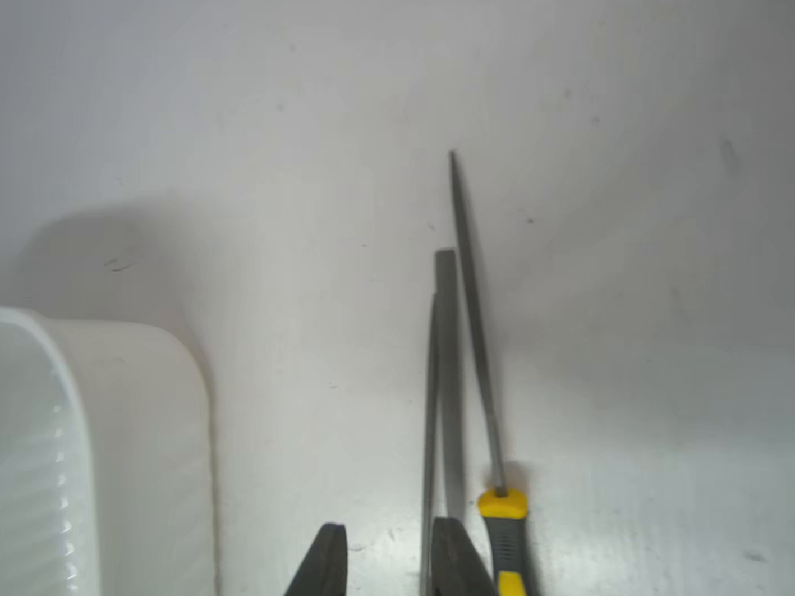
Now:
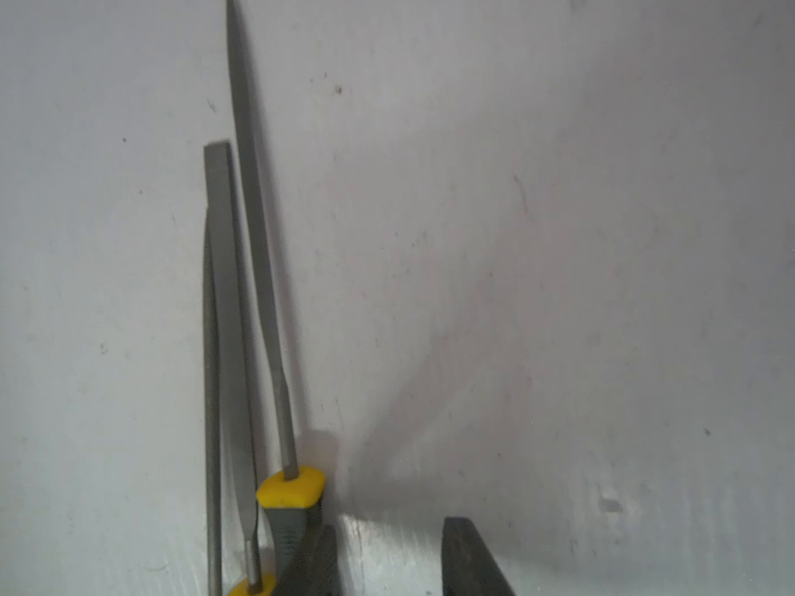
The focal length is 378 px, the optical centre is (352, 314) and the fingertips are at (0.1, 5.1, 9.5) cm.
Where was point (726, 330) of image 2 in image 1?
out of view
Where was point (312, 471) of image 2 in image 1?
[516, 492]
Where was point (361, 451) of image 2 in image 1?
[553, 481]
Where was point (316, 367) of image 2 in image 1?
[518, 412]
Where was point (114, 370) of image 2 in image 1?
[343, 399]
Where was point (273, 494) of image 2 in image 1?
[493, 506]
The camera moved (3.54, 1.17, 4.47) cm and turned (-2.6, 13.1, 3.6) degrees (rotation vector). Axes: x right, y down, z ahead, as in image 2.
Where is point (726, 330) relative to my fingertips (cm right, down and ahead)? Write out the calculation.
In image 1: out of view, so can't triangulate
Estimated depth ≈ 8.2 cm
Right of the camera = (x − centre x) × depth / focal length = (726 − 352) × 8.2 / 378 = 8.1 cm
Down from the camera = (y − centre y) × depth / focal length = (330 − 314) × 8.2 / 378 = 0.3 cm
From the fingertips = (right, down, depth) − fingertips = (8.1, 0.3, 8.2) − (0.1, 5.1, 9.5) = (8.0, -4.8, -1.3) cm
Is that point where the fingertips would close? no
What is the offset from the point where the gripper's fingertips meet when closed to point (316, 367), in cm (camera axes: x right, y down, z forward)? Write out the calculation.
In image 1: (518, 412)
Lens distortion: small
Corrected for the turn = (518, 412) rotated by (2.6, -13.1, -3.6) degrees = (426, 381)
Shift in x = 426 − 316 = 110 px
Pixels from centre = 426 − 352 = 74 px
Depth = (focal length × move right − pixels from centre × move ahead) / shift = (378 × 3.54 − 74 × 4.47) / 110 = (1338.12 − 330.78) / 110 = 1007.34 / 110 = 9.2 cm
Right of the camera = (x − centre x) × depth / focal length = (316 − 352) × 9.2 / 378 = -0.9 cm
Down from the camera = (y − centre y) × depth / focal length = (367 − 314) × 9.2 / 378 = 1.3 cm
From the fingertips = (right, down, depth) − fingertips = (-0.9, 1.3, 9.2) − (0.1, 5.1, 9.5) = (-1.0, -3.8, -0.3) cm
Is that point where the fingertips would close? no
